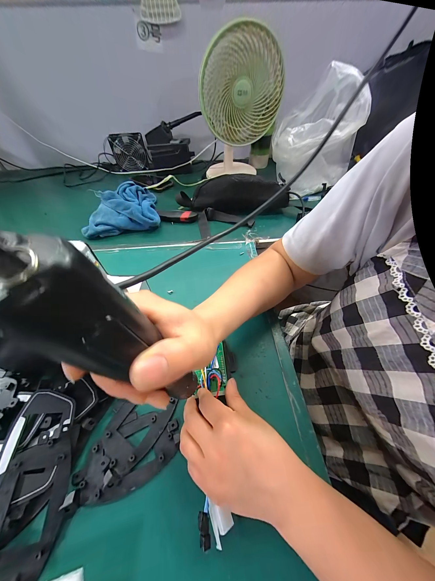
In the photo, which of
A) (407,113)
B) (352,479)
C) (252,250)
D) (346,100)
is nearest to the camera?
(352,479)

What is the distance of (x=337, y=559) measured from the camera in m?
0.152

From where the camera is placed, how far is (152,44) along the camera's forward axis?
65.6 centimetres

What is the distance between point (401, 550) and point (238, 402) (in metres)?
0.165

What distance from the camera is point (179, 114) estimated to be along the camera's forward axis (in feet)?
4.402

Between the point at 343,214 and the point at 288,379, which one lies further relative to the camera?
the point at 288,379

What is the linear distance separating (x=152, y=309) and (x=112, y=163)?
1.002 meters

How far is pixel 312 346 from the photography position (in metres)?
0.354

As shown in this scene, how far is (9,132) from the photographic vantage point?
715 millimetres

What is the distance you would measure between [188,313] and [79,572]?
9.35 inches

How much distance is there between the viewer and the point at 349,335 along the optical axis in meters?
0.264

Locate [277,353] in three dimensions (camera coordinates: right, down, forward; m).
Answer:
(0.093, 0.098, 0.294)

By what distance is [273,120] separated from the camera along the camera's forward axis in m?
0.559

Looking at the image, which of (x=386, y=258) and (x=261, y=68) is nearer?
(x=386, y=258)

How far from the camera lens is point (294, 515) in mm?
157

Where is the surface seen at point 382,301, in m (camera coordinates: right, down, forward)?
(0.190, 0.012, 0.217)

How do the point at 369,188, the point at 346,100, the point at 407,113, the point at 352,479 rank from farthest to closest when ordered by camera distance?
the point at 407,113 → the point at 346,100 → the point at 352,479 → the point at 369,188

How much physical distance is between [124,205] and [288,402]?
567 mm

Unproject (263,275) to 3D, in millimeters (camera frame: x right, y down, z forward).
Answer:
(64, -21, 264)

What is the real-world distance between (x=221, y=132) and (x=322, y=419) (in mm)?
823

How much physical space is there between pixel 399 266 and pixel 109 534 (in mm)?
402

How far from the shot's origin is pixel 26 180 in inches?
29.42

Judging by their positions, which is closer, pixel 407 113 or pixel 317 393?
pixel 317 393
